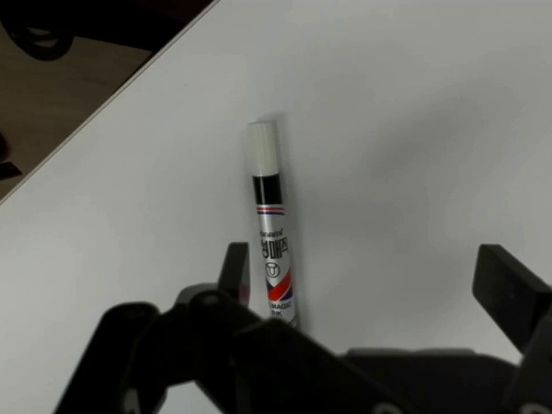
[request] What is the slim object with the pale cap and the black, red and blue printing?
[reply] It is a marker pen.
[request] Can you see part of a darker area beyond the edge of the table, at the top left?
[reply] Yes, a darker area shows past the table edge at the top left.
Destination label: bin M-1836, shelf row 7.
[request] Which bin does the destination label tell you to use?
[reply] The label says to use bin M-1836.
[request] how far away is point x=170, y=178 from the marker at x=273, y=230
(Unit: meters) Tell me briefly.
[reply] Straight line: 0.068 m.
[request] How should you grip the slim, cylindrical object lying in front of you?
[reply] Gently, across its barrel
